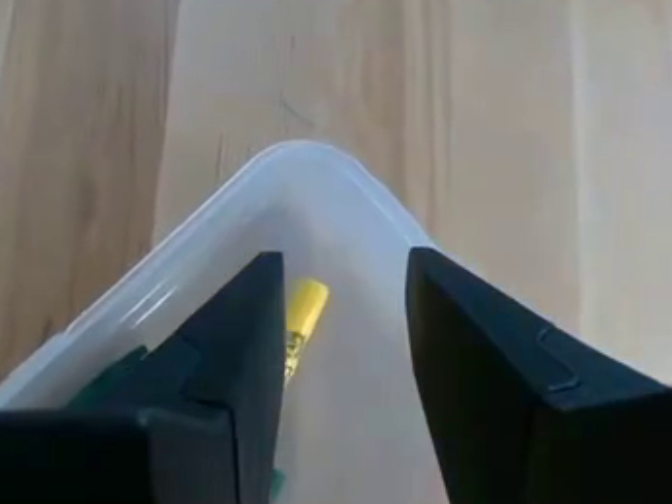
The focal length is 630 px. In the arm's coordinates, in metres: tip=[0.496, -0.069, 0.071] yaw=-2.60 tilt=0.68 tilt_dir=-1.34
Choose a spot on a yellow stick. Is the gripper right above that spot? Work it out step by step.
Yellow stick: at (305, 320)
Where the gripper would land: (262, 302)
Gap right in the image ≈ 0.011 m
Gap up in the image ≈ -0.005 m
Image right, in the arm's axes = (cos(yaw), sin(yaw)) = (cos(-2.60), sin(-2.60)) = (-0.857, -0.516)
Image up, in the arm's axes = (-sin(yaw), cos(yaw)) = (0.516, -0.857)
Move = gap right × image right + gap up × image up = 0.011 × (-0.857, -0.516) + (-0.005) × (0.516, -0.857) = (-0.012, -0.001) m
Target = tip + move = (0.496, -0.069) + (-0.012, -0.001) = (0.484, -0.070) m
Length of the move = √((-0.012)² + (-0.001)²) = 0.012 m
Lined up (within 0.02 m)? 0.012 < 0.02, so yes
